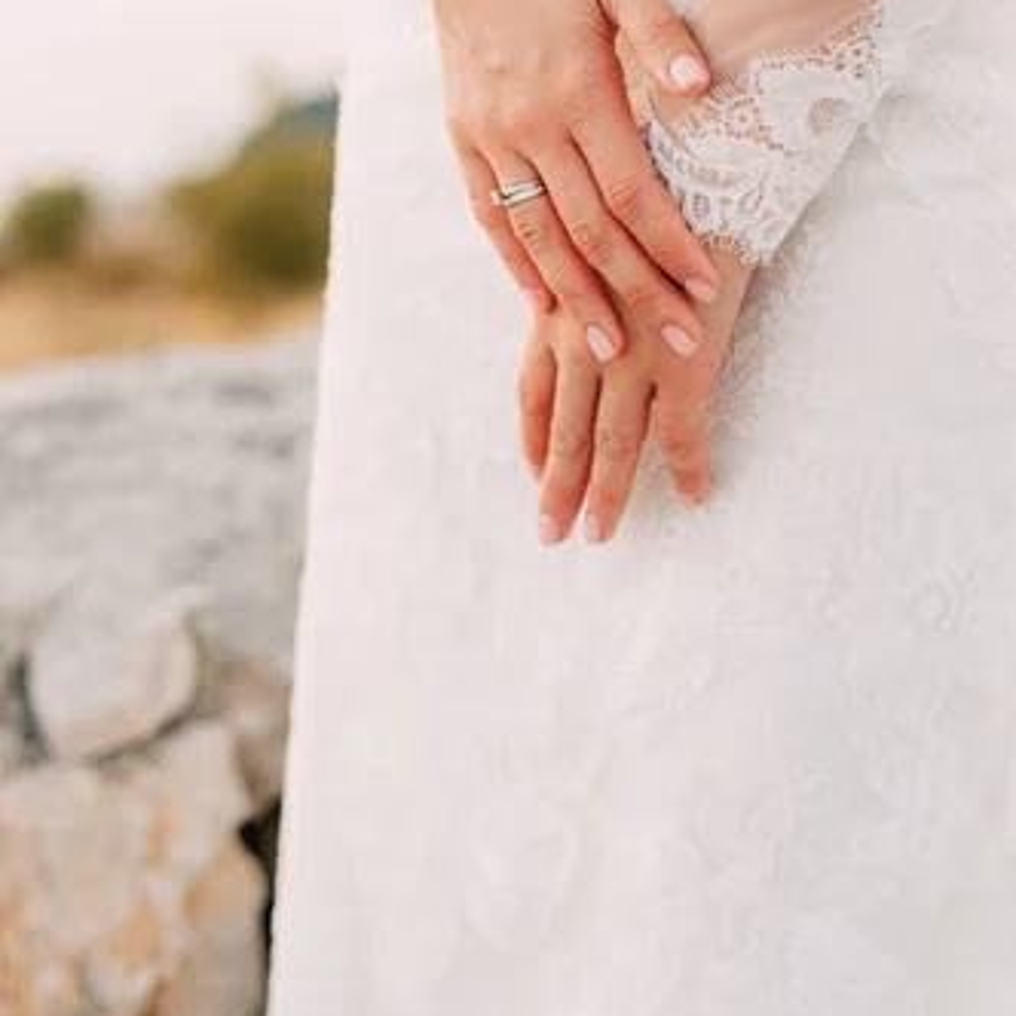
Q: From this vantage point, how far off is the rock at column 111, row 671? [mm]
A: 2734 millimeters
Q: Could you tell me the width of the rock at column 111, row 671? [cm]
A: 18.0 centimeters
